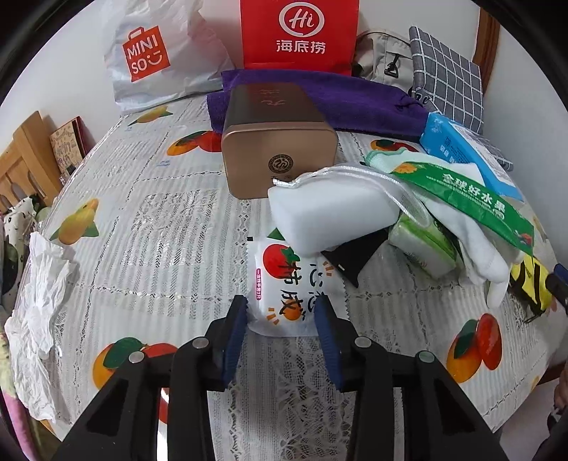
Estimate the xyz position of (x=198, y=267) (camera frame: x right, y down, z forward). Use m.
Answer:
(-0.054, 0.014, 0.137)

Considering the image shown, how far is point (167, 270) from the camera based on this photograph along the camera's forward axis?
0.445 feet

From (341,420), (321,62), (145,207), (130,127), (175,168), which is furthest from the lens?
(321,62)

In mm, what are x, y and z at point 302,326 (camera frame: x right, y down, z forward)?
(13, 46, 120)

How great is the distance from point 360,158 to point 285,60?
30.1cm

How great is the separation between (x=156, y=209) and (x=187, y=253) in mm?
60

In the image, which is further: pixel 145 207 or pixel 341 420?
pixel 145 207

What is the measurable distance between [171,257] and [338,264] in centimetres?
11.5

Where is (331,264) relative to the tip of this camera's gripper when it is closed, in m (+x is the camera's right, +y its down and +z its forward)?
(0.033, -0.023, 0.009)

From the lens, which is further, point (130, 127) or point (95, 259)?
point (130, 127)

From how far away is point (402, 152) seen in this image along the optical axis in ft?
0.511

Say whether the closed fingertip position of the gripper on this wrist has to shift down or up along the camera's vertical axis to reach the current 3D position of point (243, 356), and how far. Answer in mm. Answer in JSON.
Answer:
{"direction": "down", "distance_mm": 27}

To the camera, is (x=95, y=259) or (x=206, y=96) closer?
(x=95, y=259)

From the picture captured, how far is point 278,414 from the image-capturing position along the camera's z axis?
3.62 inches

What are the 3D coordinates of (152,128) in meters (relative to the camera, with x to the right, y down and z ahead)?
(-0.196, -0.180, 0.254)

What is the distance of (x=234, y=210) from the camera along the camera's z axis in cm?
16.6

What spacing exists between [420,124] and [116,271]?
386 mm

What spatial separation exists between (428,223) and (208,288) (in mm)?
153

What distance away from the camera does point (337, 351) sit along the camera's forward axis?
73 mm

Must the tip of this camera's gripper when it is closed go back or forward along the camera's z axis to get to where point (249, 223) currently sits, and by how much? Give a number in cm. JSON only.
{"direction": "forward", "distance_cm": 2.9}

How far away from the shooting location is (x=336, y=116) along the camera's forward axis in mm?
225

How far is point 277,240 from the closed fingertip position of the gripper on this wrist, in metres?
0.041

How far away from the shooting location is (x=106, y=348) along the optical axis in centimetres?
10.1

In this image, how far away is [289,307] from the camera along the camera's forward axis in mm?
124

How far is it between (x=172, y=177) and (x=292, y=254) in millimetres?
145

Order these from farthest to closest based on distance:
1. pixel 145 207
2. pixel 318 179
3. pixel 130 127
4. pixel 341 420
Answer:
pixel 130 127 → pixel 145 207 → pixel 318 179 → pixel 341 420

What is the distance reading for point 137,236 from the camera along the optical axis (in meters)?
0.150
